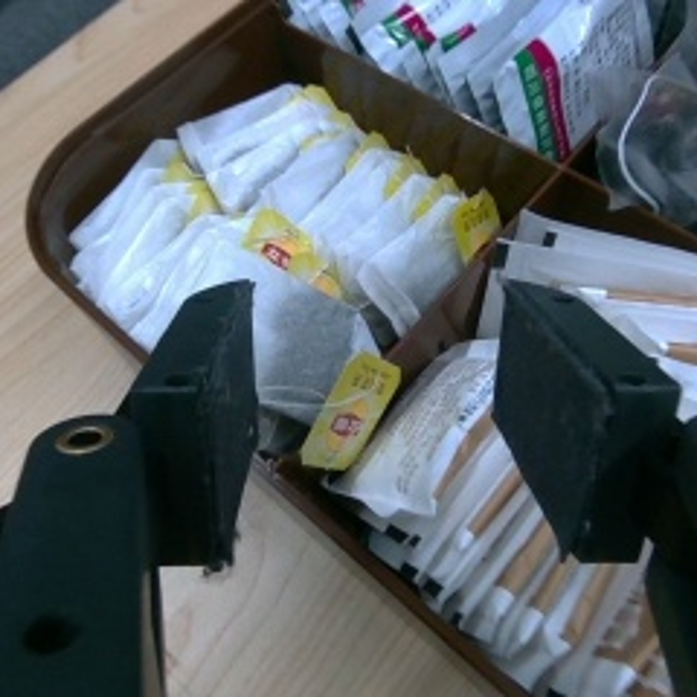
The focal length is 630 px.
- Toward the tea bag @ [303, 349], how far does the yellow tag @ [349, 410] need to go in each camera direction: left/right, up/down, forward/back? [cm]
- 1.3 cm to the left; 1.6 cm up; 1.3 cm forward
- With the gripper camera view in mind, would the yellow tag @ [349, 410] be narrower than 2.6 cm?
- yes
